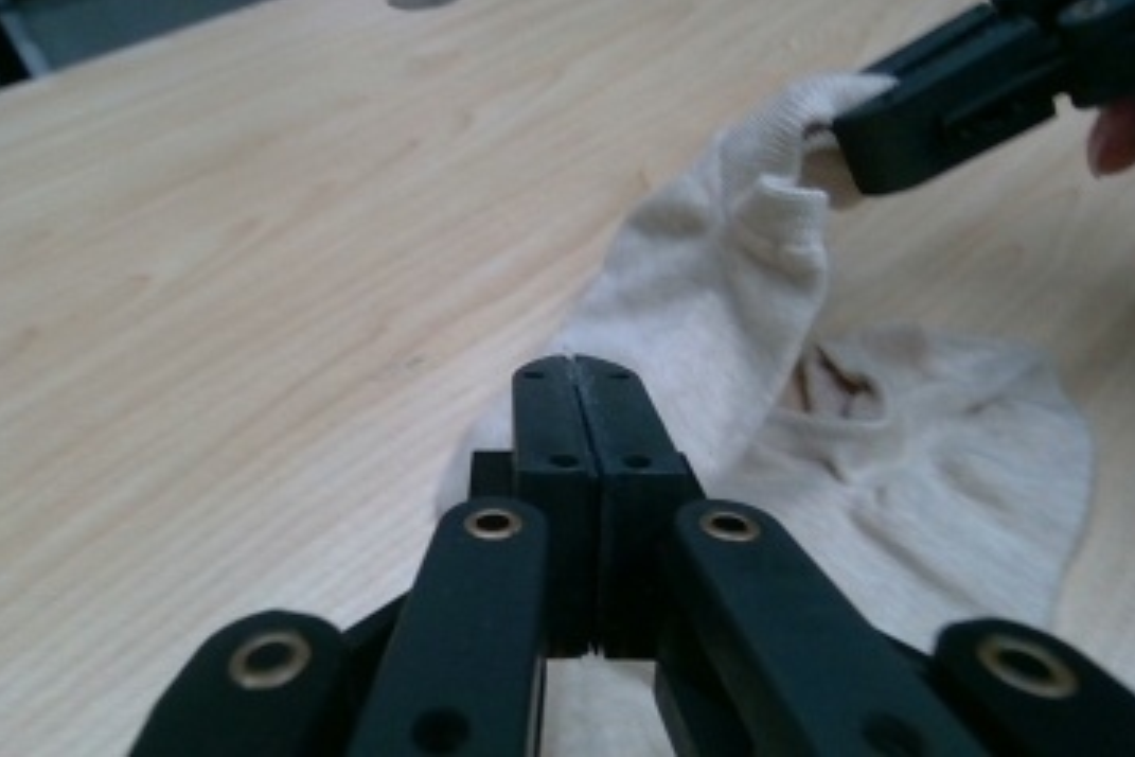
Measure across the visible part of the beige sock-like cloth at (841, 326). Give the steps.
Physical size ≈ 13.2 cm
Edges: (677, 181), (1075, 532)
Size in the image = √((1075 - 677)² + (532 - 181)²) = 531 px
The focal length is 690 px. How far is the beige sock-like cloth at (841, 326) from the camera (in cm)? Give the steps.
Depth = focal length · physical size / size in the image = 690 · 13.2 / 531 = 17.2 cm
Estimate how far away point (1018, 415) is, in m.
0.191
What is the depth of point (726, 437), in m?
0.164
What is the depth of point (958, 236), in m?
0.249
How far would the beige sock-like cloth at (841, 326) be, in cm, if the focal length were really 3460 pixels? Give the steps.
Depth = focal length · physical size / size in the image = 3460 · 13.2 / 531 = 86.0 cm
